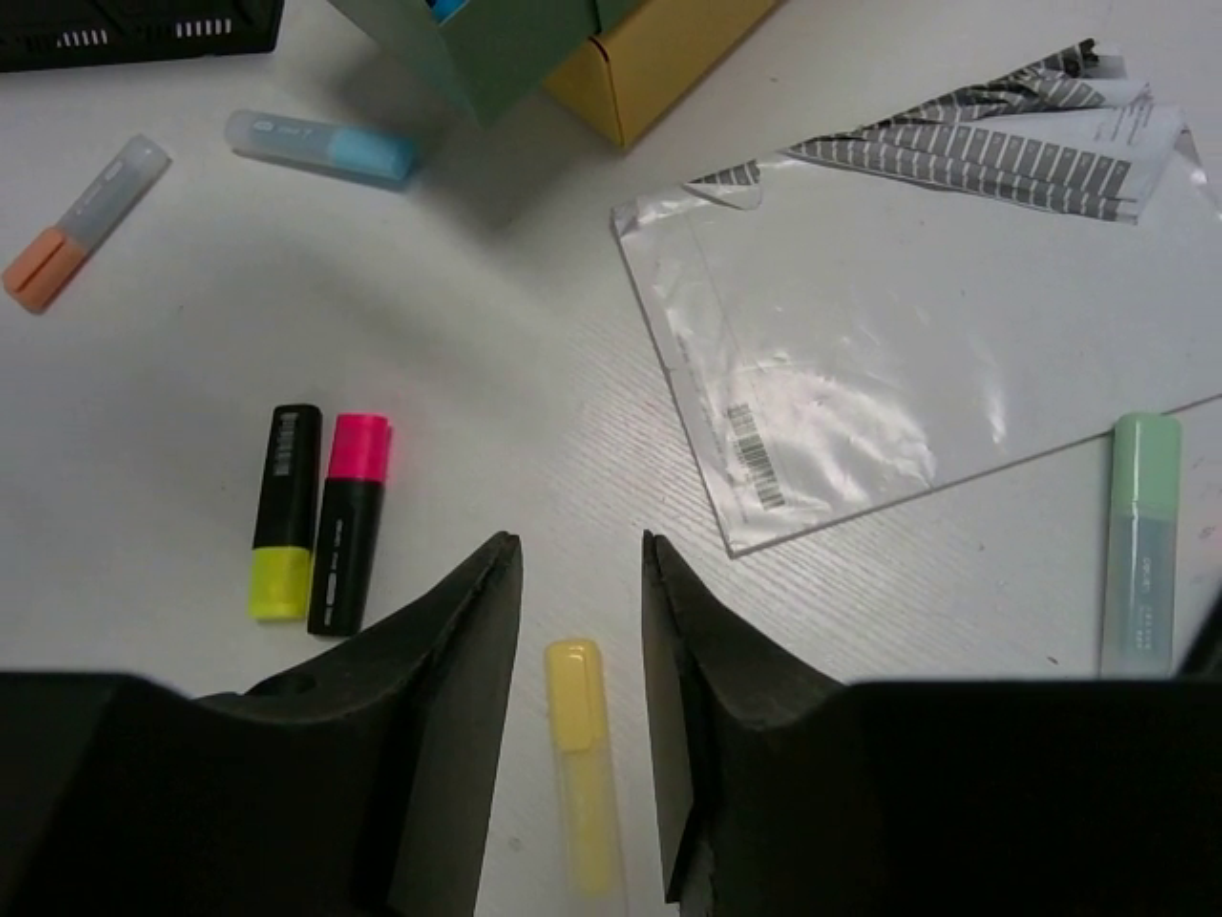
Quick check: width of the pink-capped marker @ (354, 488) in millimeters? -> The pink-capped marker @ (354, 488) is approximately 28 millimetres in width.
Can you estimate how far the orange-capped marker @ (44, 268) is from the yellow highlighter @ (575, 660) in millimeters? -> Measured in 3D, the distance from the yellow highlighter @ (575, 660) to the orange-capped marker @ (44, 268) is 373 millimetres.
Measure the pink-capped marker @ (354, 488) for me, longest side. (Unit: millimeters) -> The estimate for the length of the pink-capped marker @ (354, 488) is 104 millimetres.
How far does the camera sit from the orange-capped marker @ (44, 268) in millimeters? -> Looking through the camera, the orange-capped marker @ (44, 268) is about 415 millimetres away.
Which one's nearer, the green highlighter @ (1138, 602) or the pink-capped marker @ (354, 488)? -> The green highlighter @ (1138, 602) and the pink-capped marker @ (354, 488) differ in depth, and the closer of them is the green highlighter.
